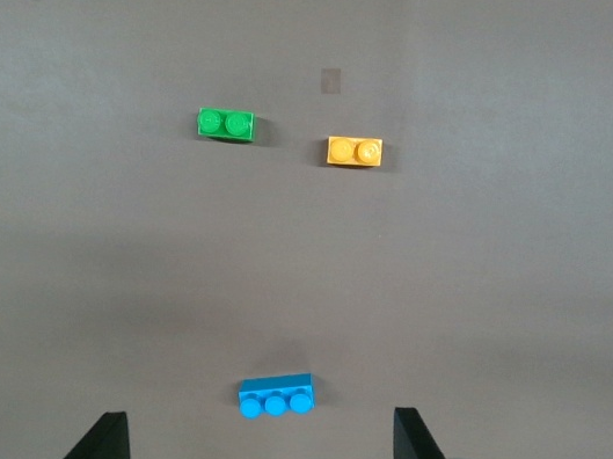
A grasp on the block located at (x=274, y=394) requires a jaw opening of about 2 inches.
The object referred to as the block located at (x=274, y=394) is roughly 4 inches long.
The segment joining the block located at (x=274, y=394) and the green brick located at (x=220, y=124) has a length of 13 inches.
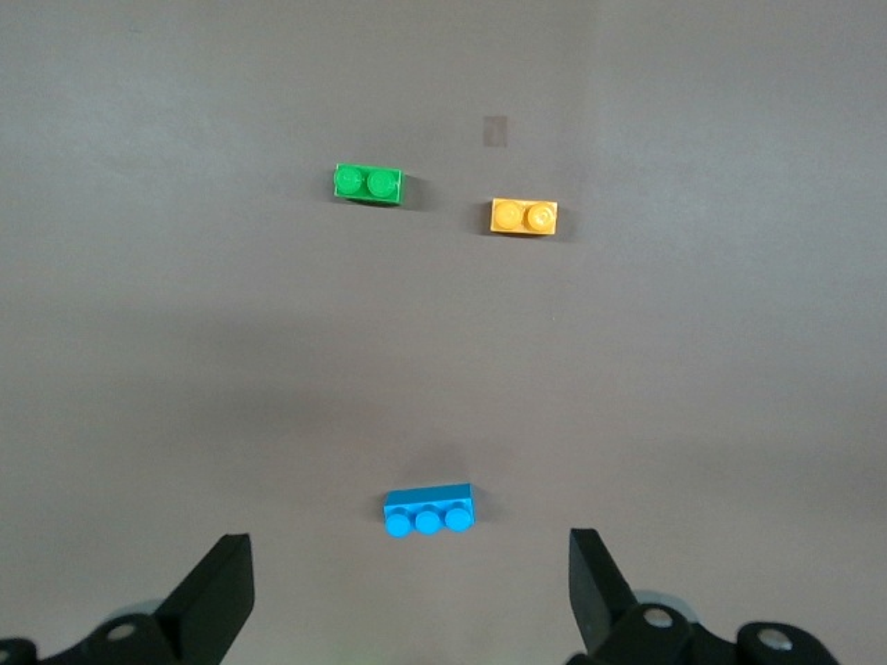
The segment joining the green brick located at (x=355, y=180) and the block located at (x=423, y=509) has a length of 13 inches.
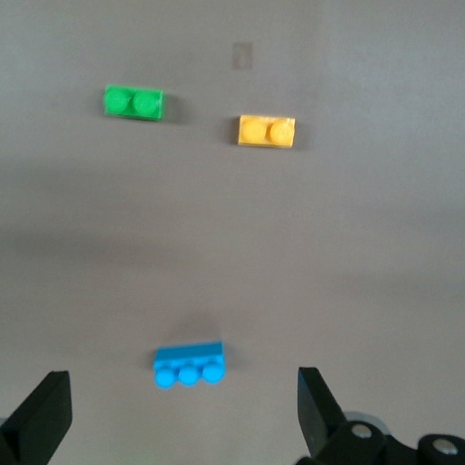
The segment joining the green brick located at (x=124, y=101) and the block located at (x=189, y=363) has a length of 13 inches.
